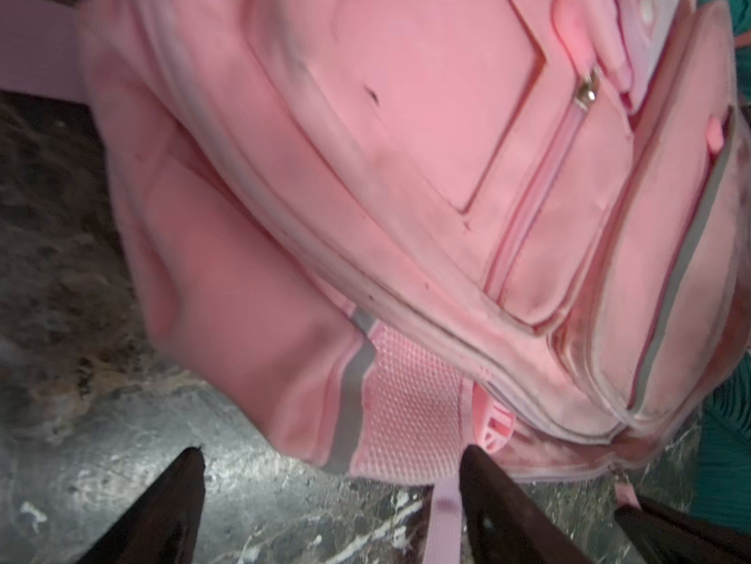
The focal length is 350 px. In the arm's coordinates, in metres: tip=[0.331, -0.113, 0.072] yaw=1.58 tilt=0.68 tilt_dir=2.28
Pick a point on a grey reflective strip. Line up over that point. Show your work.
Grey reflective strip: pixel (699, 221)
Where the gripper would land: (250, 392)
Offset right in the picture ≈ 0.251 m
Offset up in the picture ≈ 0.071 m
Picture right, in the arm's axes = (cos(yaw), sin(yaw)) = (cos(1.58), sin(1.58)) = (-0.009, 1.000)
Picture up, in the arm's axes = (-sin(yaw), cos(yaw)) = (-1.000, -0.009)
Move = offset right × picture right + offset up × picture up = 0.251 × (-0.009, 1.000) + 0.071 × (-1.000, -0.009) = (-0.073, 0.250) m
Goal = tip + move = (0.331, -0.113) + (-0.073, 0.250) = (0.258, 0.137) m
Distance to move = √((-0.073)² + 0.250²) = 0.260 m
Lined up before moving (within 0.02 m)? 0.260 ≥ 0.02, so no
